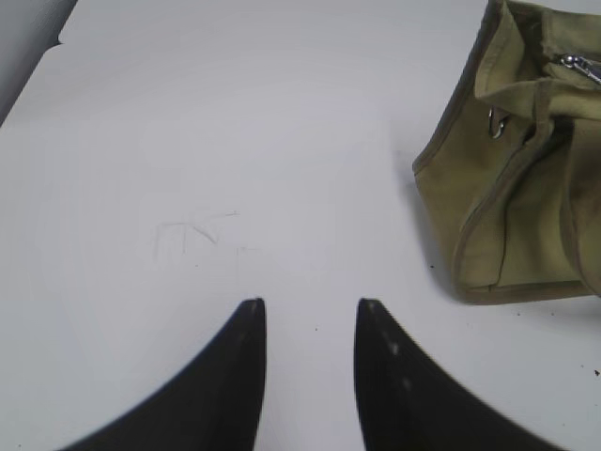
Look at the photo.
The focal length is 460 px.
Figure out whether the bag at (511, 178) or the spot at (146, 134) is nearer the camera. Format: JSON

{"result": "bag at (511, 178)"}

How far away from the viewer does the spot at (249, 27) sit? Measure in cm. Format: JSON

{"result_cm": 47.0}

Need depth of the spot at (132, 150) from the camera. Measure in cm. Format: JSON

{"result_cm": 34.3}

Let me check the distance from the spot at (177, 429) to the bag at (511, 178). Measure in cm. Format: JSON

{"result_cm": 17.3}

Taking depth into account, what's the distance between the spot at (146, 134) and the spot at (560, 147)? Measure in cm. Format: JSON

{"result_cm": 28.3}

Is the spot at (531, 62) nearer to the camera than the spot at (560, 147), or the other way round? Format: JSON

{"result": "spot at (560, 147)"}

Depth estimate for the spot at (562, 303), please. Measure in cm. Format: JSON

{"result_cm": 27.0}

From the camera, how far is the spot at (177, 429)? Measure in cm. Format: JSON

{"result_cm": 6.5}

